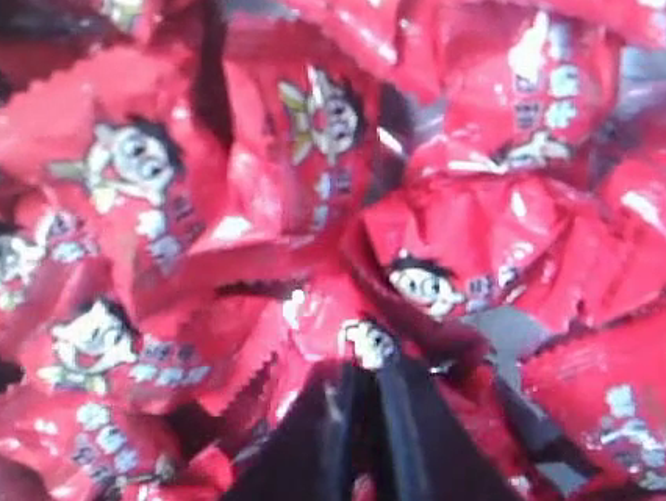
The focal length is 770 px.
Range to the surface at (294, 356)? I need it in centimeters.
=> 12.7
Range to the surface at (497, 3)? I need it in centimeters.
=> 9.7
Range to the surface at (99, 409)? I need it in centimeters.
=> 13.4
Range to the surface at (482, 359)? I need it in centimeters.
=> 13.2
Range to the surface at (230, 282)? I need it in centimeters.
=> 12.3
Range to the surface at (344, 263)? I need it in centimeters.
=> 11.9
